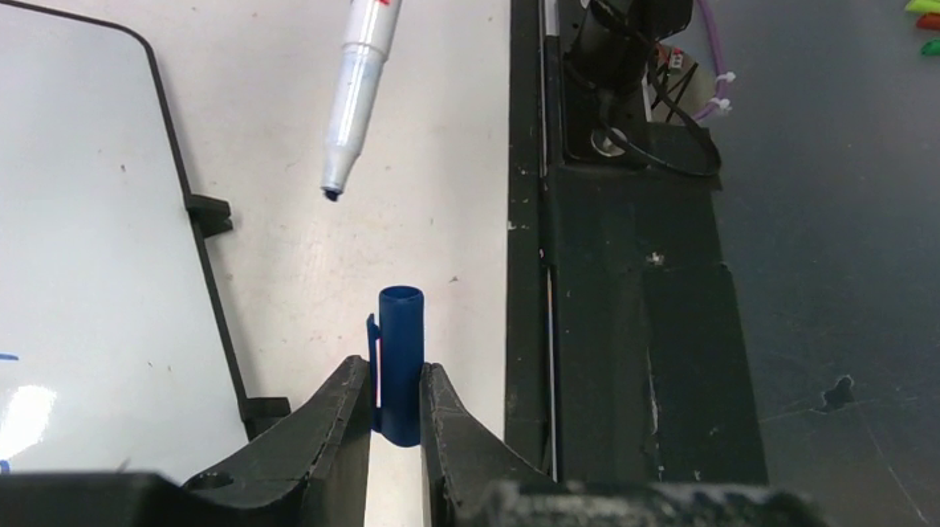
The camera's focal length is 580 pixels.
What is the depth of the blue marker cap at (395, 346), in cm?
15.1
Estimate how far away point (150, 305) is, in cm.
32.8
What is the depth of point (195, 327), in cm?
33.4
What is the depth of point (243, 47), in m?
0.484
